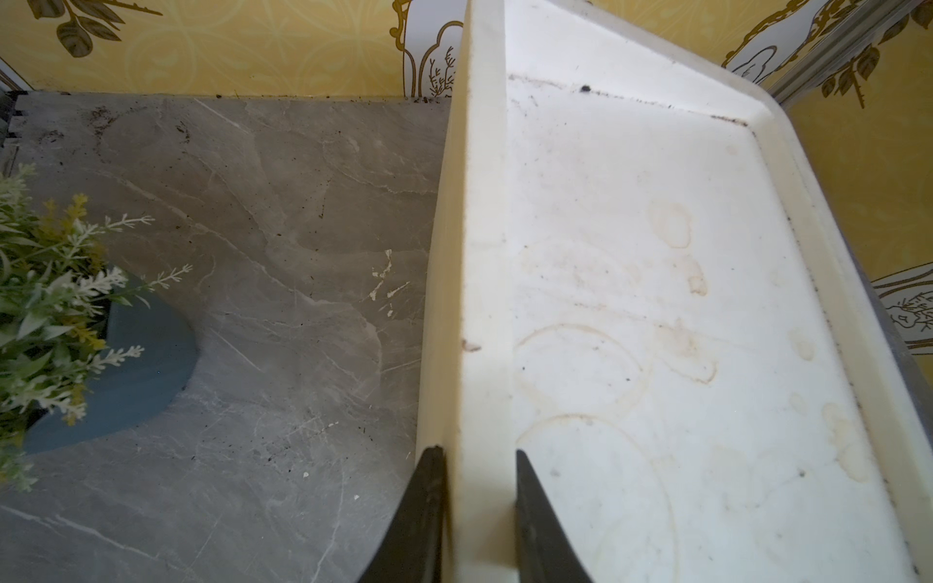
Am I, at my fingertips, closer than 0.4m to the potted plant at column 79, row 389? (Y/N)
Y.
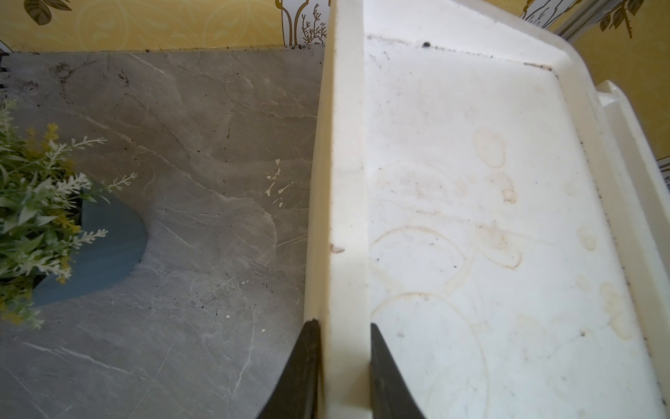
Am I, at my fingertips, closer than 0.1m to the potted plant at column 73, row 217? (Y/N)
N.
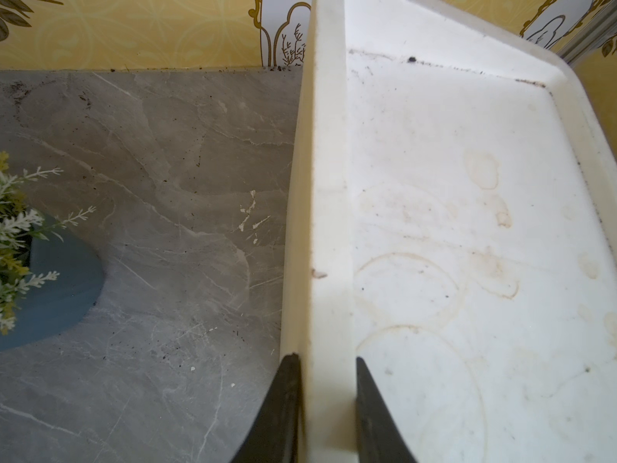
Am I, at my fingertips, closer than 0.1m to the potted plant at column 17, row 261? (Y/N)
N.
